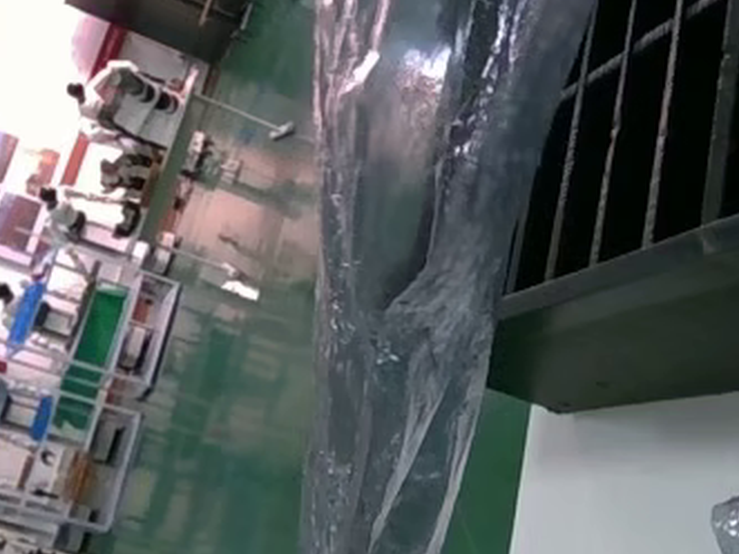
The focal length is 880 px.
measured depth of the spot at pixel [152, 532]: 4.94 m
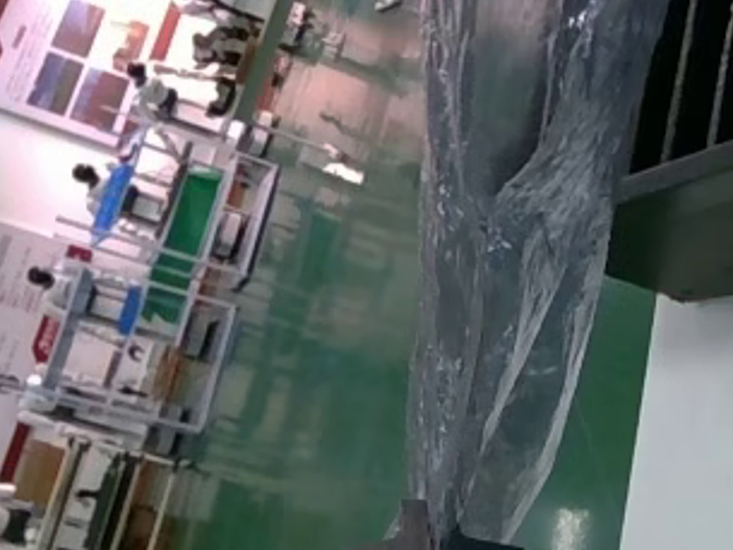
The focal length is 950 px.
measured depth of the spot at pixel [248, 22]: 4.75 m
